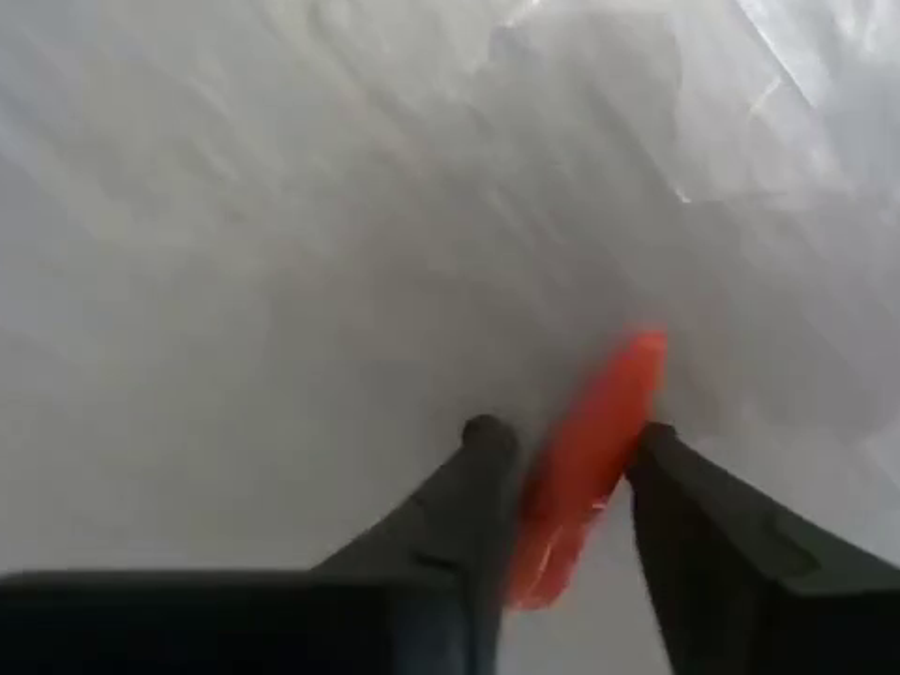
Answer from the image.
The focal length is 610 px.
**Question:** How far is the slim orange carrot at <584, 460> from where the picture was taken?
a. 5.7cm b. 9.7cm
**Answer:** b

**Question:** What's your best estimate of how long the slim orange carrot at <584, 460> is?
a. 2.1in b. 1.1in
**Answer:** a

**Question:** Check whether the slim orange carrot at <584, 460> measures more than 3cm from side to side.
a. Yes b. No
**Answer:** b

